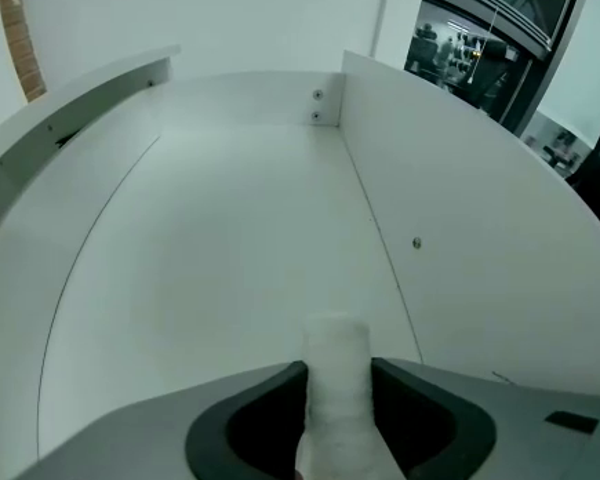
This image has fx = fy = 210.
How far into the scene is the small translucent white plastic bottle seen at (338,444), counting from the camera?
Approximately 0.069 m.
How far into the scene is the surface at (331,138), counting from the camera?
Approximately 0.268 m.
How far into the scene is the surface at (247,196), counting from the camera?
Approximately 0.192 m.
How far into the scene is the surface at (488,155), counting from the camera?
Approximately 0.060 m.
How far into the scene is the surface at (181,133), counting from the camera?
Approximately 0.282 m.
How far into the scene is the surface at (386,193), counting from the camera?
Approximately 0.153 m.
